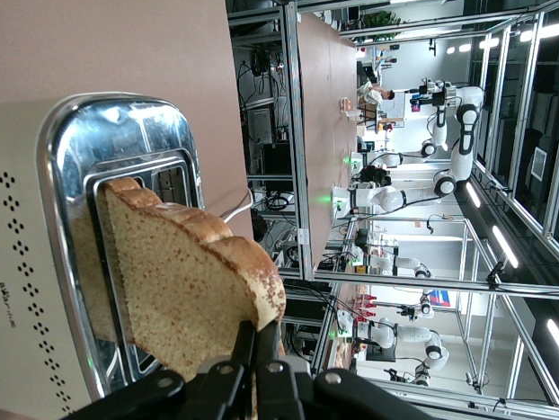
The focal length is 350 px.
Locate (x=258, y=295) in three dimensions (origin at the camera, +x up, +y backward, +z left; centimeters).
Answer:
(-3.6, -14.5, 0.9)

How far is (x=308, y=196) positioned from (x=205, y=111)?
92.2 cm

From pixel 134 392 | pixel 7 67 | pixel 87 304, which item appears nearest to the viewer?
pixel 134 392

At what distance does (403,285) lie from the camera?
61.67 inches

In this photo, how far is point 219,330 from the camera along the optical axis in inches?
6.52

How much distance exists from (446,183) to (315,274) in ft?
2.883

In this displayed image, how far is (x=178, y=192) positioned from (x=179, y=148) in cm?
3.6

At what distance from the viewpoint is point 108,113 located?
8.37 inches

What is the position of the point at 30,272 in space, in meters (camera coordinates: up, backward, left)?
(-0.036, -0.199, 0.144)

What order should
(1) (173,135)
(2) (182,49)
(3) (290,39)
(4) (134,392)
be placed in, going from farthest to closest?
(3) (290,39) → (2) (182,49) → (1) (173,135) → (4) (134,392)

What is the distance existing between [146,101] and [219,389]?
21.0 cm

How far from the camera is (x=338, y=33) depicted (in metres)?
2.137

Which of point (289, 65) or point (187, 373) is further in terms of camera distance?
point (289, 65)

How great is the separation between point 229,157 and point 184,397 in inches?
27.17

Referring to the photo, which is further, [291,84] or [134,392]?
[291,84]

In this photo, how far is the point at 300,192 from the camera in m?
1.516

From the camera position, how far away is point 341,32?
7.212ft

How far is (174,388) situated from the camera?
106 millimetres

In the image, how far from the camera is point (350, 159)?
2840 millimetres

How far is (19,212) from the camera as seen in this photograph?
0.189m

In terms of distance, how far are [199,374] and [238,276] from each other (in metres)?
0.041

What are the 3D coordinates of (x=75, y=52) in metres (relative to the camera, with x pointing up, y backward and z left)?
(0.178, -0.393, 0.231)

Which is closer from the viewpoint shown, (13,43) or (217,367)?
(217,367)
